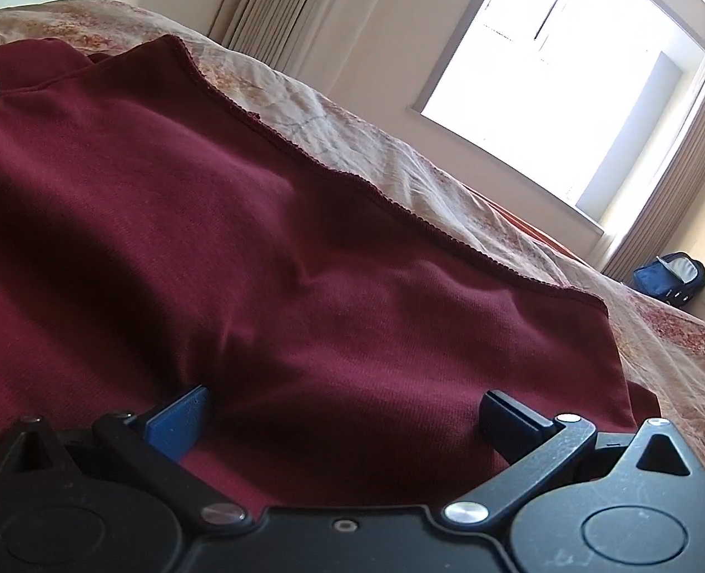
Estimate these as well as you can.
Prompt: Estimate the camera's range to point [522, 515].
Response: Estimated at 5.4 centimeters.

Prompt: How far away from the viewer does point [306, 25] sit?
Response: It's about 207.2 centimeters away.

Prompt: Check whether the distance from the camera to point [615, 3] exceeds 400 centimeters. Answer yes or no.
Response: no

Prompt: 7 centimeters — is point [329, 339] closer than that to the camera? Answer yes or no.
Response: no

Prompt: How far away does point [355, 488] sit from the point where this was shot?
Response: Estimated at 12.0 centimeters.

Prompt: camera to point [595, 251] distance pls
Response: Somewhere near 247.5 centimeters.

